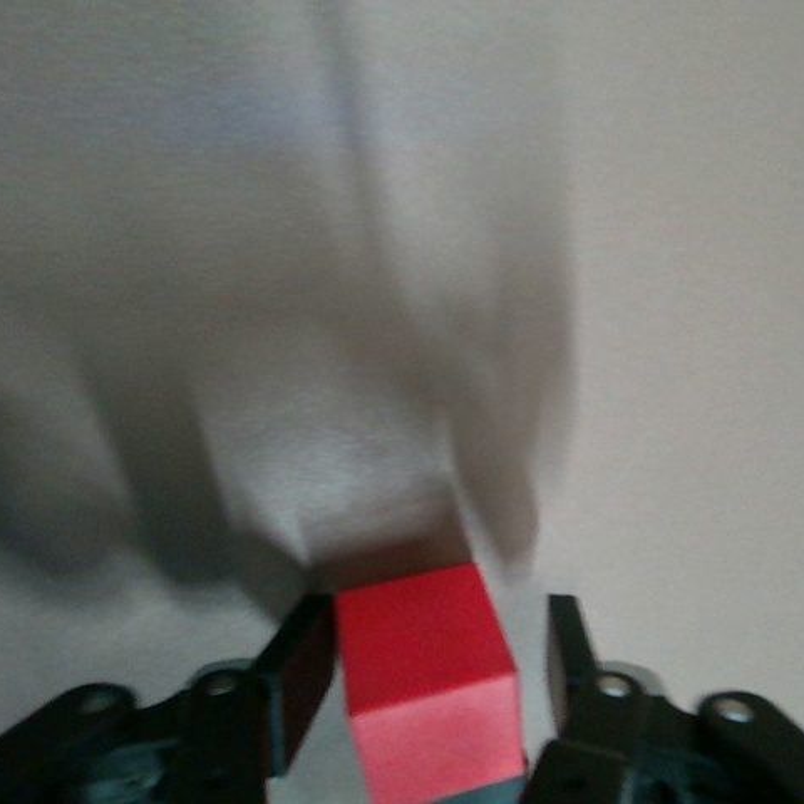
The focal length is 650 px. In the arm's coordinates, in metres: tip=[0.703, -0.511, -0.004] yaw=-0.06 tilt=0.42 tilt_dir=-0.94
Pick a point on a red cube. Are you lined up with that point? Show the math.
Red cube: pixel (427, 687)
Going straight down, the gripper lands at: (436, 654)
Error right in the picture ≈ -0.008 m
Error up in the picture ≈ 0.024 m, ignoring height (the point only appears below the landing spot because of the viewpoint)
Picture right, in the arm's axes = (cos(yaw), sin(yaw)) = (cos(-0.06), sin(-0.06)) = (0.998, -0.060)
Picture up, in the arm's axes = (-sin(yaw), cos(yaw)) = (0.060, 0.998)
Move = error right × picture right + error up × picture up = -0.008 × (0.998, -0.060) + 0.024 × (0.060, 0.998) = (-0.007, 0.024) m
Target = tip + move = (0.703, -0.511) + (-0.007, 0.024) = (0.696, -0.487) m
Length of the move = √((-0.007)² + 0.024²) = 0.025 m
Lined up (within 0.02 m)? 0.025 ≥ 0.02, so no
